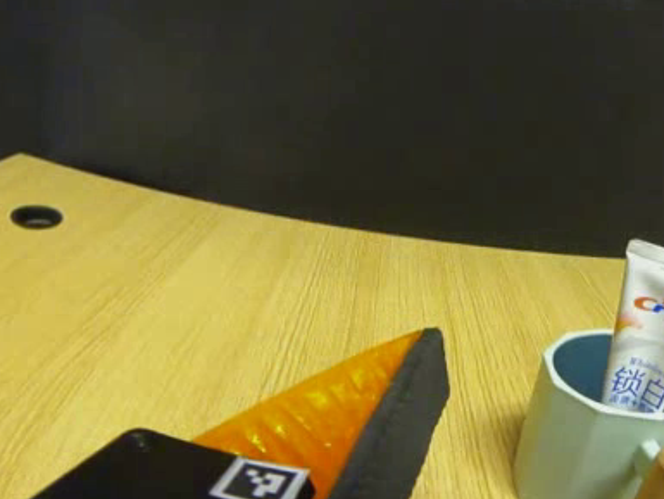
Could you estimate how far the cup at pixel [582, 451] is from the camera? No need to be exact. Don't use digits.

two hundred twelve millimetres

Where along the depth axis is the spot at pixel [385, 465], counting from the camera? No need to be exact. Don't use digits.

one hundred nine millimetres

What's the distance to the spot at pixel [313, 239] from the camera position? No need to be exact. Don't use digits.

five hundred ninety millimetres

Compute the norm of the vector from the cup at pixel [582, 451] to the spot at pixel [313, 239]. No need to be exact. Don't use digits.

four hundred twelve millimetres

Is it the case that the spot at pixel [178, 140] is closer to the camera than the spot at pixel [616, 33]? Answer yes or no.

no

